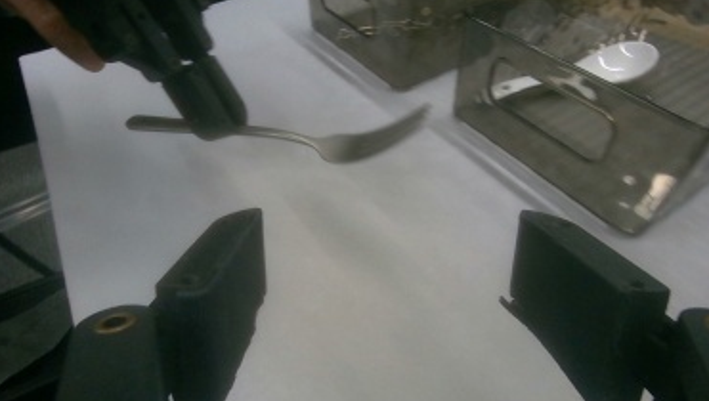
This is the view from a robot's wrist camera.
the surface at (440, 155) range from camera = 28.5 centimeters
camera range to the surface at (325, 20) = 38.5 centimeters
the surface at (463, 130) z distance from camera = 30.2 centimeters
